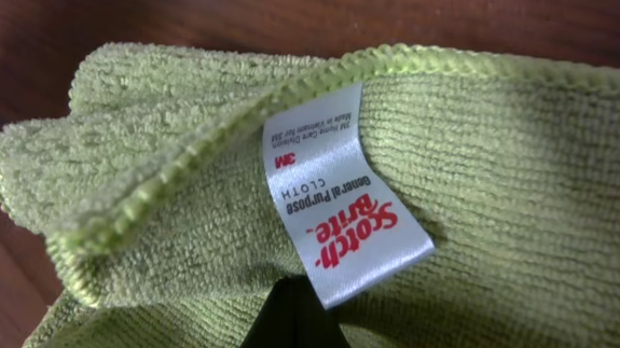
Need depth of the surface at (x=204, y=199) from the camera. 7.8 cm
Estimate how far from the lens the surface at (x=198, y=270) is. 8.0 cm
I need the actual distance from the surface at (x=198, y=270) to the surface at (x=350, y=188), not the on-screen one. 4.1 cm
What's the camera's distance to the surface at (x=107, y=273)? 7.1 cm
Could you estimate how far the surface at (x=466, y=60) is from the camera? 8.2 cm
